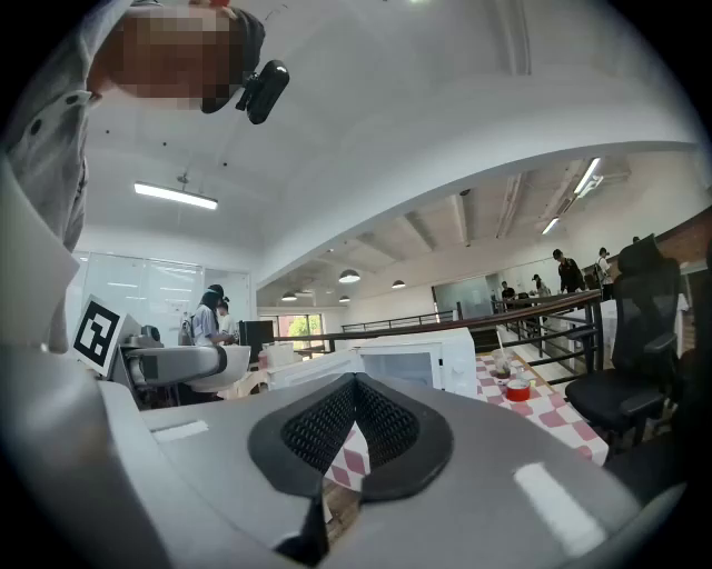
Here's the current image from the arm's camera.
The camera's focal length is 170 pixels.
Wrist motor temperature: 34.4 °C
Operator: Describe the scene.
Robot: A gripper with black, textured fingers is in the foreground of a bright indoor space. Behind it are a white appliance and a table with a red and white checkered cover. Several people are in the background, and someone with a blurred face leans in at the upper left.
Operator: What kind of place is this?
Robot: It is a large indoor room with white walls, a sloped ceiling and dark railings.
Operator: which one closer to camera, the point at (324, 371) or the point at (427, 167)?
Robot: That's the point at (324, 371).
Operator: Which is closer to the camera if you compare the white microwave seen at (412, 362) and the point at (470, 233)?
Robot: The white microwave seen at (412, 362), I think.
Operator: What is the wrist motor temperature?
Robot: The wrist motor temperature is 34.4 °C.
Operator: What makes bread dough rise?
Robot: Gas produced by yeast
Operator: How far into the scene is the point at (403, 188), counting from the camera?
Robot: 1.51 m.
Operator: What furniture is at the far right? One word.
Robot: Chair
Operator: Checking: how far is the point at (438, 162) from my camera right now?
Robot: I'd estimate 1.30 m.
